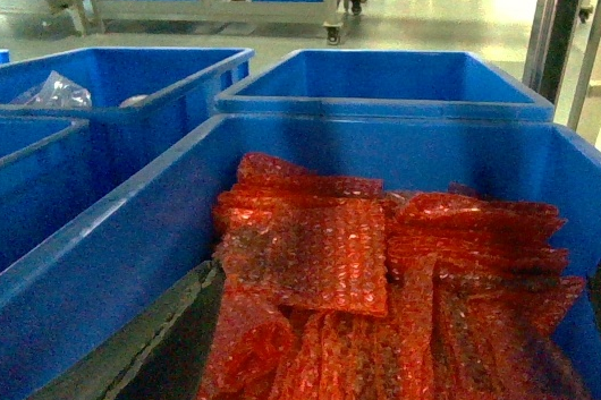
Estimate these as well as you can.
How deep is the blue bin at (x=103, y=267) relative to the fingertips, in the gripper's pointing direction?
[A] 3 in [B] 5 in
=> B
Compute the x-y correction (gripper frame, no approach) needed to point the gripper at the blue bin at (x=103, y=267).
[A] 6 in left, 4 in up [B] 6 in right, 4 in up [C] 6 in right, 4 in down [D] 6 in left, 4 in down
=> D
